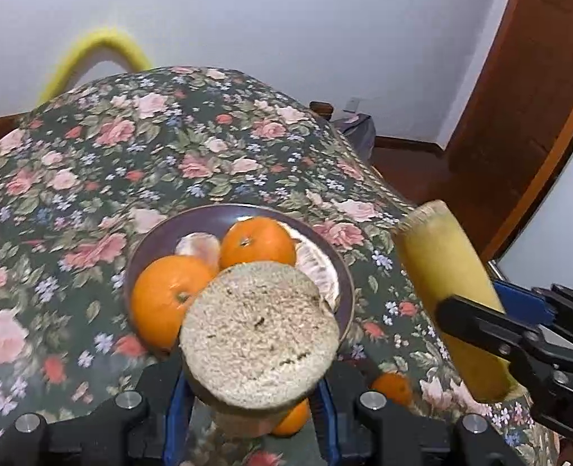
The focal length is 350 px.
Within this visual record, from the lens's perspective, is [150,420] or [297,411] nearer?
[150,420]

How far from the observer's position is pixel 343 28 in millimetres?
1443

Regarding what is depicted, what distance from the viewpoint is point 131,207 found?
0.362 m

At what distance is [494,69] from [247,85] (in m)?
1.903

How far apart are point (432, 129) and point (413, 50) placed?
2.232ft

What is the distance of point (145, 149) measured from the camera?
18.21 inches

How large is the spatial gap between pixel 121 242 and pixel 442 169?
229.8 centimetres

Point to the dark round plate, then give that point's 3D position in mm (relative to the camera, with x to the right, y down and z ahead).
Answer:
(343, 273), at (53, 36, 315)

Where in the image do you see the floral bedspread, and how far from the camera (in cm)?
[27,222], 32.7 cm

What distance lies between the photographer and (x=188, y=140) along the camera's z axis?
49.8cm

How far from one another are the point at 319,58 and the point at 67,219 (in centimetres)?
149.7

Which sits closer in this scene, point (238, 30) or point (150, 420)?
point (150, 420)

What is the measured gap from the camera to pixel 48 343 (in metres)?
0.201

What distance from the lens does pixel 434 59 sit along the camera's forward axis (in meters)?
1.761

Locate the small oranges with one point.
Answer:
(393, 388)

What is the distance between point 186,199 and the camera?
1.341ft

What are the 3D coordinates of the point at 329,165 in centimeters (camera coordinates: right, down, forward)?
(7.1, -10.9, 54.9)

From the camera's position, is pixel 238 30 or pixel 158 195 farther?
pixel 238 30

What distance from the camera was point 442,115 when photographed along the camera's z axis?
213.1 centimetres

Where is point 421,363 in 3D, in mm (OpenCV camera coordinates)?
(123, 114, 278)
